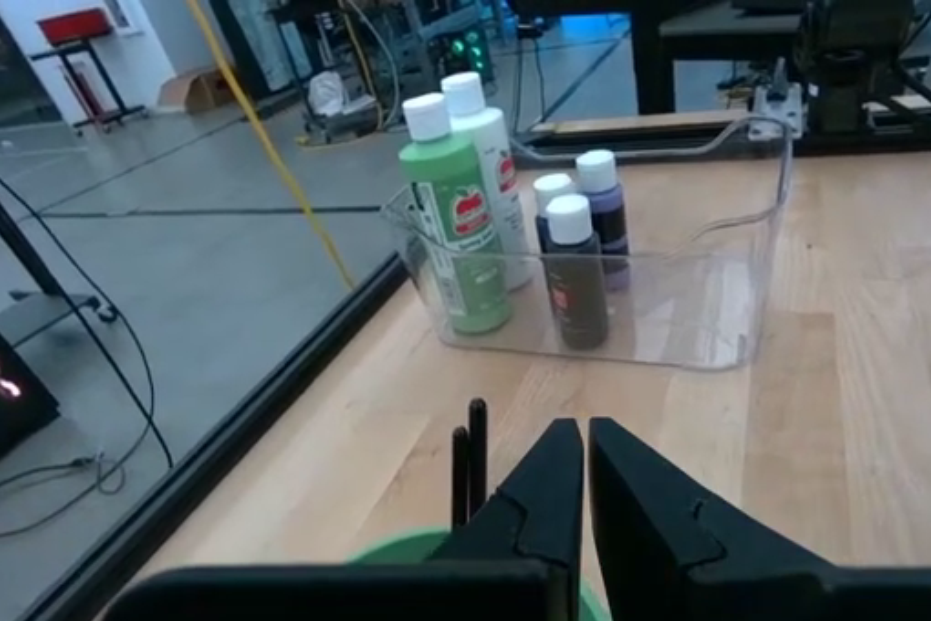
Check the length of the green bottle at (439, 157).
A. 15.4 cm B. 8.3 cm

A. 15.4 cm

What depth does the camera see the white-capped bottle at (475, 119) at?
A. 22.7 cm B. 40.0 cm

B. 40.0 cm

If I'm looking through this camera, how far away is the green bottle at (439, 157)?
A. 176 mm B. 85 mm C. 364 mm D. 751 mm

C. 364 mm

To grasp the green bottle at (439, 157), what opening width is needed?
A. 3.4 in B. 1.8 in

B. 1.8 in

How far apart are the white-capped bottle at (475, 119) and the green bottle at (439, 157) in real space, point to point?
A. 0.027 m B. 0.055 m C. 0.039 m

B. 0.055 m

